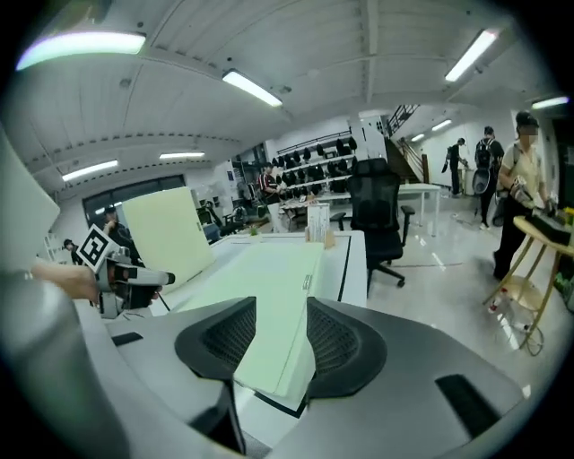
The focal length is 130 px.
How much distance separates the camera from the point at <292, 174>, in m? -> 3.120 meters
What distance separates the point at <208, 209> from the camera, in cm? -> 279.7 centimeters
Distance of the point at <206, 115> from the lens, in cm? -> 200.8 centimeters
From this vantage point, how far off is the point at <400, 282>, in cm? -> 100.4 centimeters
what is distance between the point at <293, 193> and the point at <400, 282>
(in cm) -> 281.5 centimeters
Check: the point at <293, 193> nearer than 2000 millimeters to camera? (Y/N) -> N
